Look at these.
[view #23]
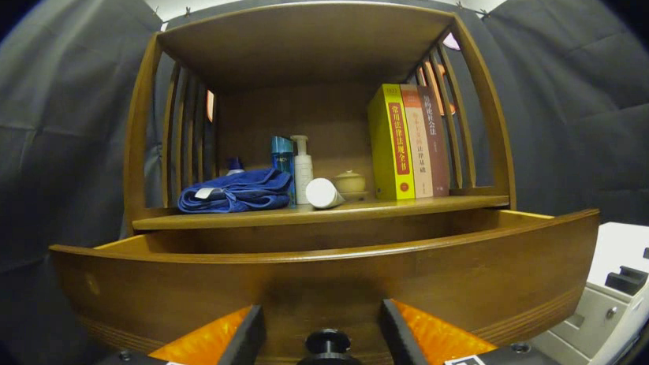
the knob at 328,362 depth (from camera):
9.5 cm
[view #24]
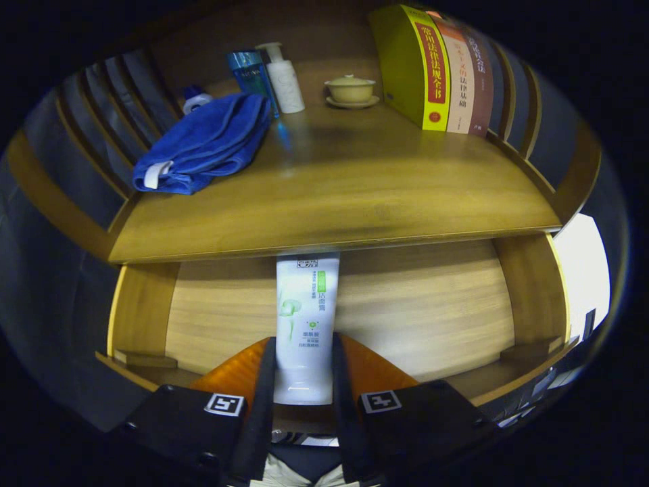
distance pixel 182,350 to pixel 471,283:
40.9 cm
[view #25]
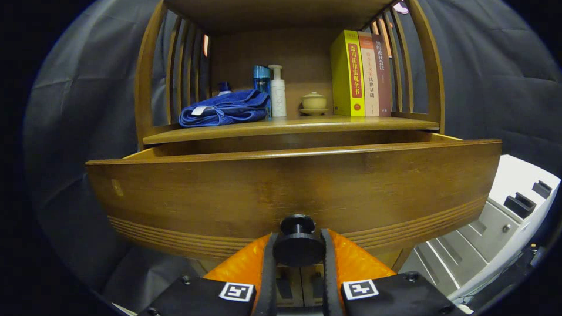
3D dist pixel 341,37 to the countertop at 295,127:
38.1 cm
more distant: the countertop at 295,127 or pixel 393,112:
pixel 393,112
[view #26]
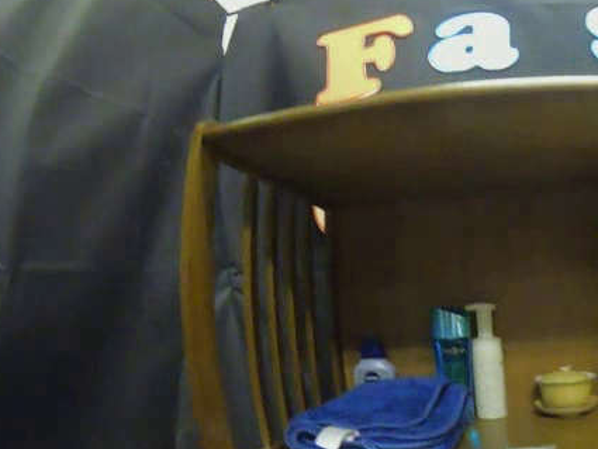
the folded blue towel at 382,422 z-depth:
43.5 cm
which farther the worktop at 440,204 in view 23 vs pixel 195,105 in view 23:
pixel 195,105 in view 23
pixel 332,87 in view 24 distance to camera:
26.9 cm
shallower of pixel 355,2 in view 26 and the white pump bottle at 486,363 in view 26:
the white pump bottle at 486,363 in view 26
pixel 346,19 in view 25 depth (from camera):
44.0 cm
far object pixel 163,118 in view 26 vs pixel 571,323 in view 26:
pixel 163,118 in view 26
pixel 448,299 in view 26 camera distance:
65.8 cm
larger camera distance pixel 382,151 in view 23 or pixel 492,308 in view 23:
pixel 382,151 in view 23
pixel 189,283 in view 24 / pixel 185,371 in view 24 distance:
15.5 cm
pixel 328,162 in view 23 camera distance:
66.8 cm
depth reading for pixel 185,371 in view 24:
21.0 cm
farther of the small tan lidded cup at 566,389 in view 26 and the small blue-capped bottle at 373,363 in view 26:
the small blue-capped bottle
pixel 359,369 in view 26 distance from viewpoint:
64.3 cm
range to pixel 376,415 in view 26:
45.0 cm
